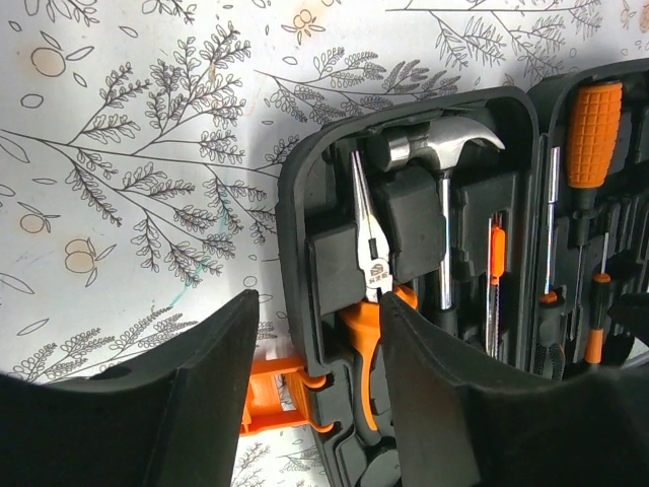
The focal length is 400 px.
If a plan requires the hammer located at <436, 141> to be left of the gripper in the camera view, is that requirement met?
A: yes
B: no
B: no
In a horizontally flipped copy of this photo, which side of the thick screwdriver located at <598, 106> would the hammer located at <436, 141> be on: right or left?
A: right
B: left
A: right
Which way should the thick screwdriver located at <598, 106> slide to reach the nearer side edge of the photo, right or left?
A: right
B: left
A: right
